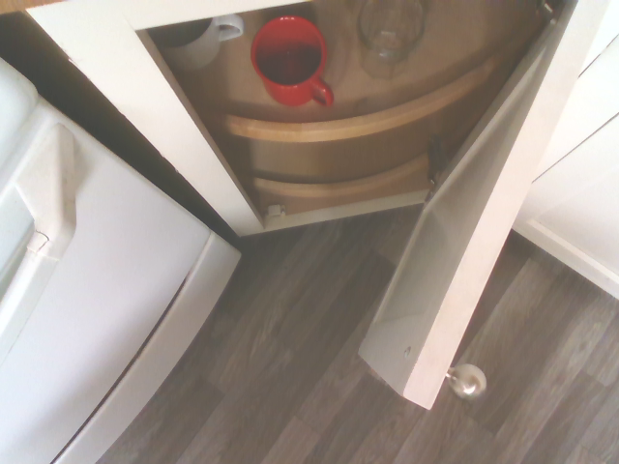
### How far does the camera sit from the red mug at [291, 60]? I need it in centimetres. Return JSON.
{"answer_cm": 76.6}

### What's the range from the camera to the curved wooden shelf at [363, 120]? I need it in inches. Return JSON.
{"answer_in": 28.3}

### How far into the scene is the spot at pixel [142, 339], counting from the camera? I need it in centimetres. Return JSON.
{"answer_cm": 82.5}

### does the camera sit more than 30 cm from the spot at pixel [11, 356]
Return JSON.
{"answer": true}

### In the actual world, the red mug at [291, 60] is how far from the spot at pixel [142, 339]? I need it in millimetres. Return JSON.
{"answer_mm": 434}

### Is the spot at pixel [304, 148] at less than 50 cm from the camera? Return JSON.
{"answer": false}

